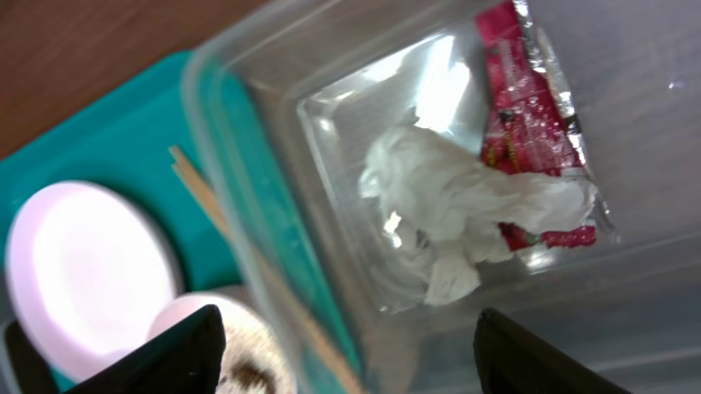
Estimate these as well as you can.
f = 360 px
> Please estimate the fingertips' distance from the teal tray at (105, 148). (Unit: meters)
0.299 m
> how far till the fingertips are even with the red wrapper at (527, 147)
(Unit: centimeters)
10.9 cm
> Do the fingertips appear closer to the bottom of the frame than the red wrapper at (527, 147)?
yes
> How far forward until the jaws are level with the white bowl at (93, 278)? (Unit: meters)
0.189 m
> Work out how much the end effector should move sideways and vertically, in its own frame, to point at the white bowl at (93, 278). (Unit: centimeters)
left 23.4 cm, down 13.2 cm
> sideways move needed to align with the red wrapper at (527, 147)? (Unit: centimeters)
right 9.4 cm
